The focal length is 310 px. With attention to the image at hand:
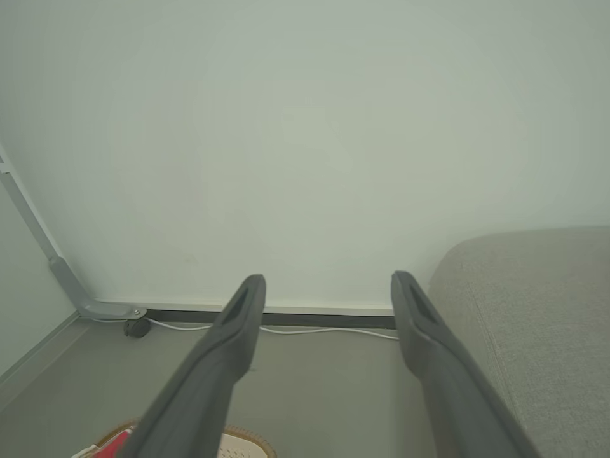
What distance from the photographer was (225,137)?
64.9cm

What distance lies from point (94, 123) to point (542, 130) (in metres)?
0.876

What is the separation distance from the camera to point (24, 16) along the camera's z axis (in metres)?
0.613

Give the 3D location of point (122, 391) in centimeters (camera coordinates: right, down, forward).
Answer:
(-44.0, 38.9, 73.4)

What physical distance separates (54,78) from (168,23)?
0.293 m

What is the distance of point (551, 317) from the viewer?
0.285 meters

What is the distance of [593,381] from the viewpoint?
0.216m

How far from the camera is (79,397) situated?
0.730m

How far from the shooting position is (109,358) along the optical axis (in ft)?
2.757

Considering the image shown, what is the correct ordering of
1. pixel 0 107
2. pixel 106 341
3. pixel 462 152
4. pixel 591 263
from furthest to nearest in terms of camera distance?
pixel 106 341 > pixel 0 107 > pixel 462 152 > pixel 591 263

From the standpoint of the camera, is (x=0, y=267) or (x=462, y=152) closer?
(x=462, y=152)

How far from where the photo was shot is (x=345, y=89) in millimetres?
559

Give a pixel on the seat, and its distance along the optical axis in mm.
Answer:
[552, 306], 296 mm

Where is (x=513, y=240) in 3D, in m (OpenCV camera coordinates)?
(0.304, 0.015, 0.436)

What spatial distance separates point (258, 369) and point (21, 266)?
651 millimetres

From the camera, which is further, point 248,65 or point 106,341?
point 106,341

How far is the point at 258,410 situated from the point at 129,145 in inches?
24.83

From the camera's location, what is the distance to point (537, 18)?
1.475 ft
